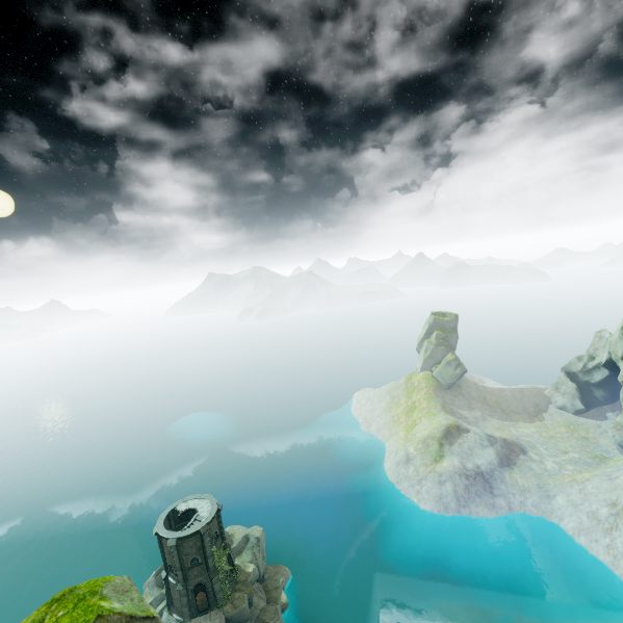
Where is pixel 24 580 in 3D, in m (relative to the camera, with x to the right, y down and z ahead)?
(-54.56, 51.54, 61.55)

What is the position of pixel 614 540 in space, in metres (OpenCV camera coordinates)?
(38.25, 29.20, 41.96)

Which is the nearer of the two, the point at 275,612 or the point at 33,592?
the point at 275,612

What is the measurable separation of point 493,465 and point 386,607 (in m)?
27.8

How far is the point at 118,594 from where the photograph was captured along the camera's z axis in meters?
5.36

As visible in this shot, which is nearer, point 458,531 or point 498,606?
point 498,606

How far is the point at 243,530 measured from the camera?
47282mm

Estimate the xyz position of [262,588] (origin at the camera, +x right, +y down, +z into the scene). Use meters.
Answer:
(-6.41, 36.40, 42.67)

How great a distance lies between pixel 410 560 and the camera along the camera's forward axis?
48867 millimetres

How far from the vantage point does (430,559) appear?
159 ft

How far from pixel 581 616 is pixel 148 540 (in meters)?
74.6

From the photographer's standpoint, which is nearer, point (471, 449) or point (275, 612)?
point (275, 612)

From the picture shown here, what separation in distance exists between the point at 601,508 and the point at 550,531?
7.57 m

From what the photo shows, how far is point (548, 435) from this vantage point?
214 ft

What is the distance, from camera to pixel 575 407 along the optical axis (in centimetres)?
6655

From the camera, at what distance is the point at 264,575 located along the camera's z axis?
4430 cm

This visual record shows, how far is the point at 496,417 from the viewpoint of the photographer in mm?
72575

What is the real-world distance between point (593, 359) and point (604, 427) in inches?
541

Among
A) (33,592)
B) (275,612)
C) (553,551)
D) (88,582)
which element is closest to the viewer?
(88,582)

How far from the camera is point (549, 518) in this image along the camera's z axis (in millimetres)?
48892

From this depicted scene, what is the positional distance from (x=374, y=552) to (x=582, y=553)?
91.2 ft

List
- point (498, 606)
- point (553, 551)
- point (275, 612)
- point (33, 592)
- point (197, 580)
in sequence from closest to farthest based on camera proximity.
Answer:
point (197, 580), point (275, 612), point (498, 606), point (553, 551), point (33, 592)

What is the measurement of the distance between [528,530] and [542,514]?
3.36 meters
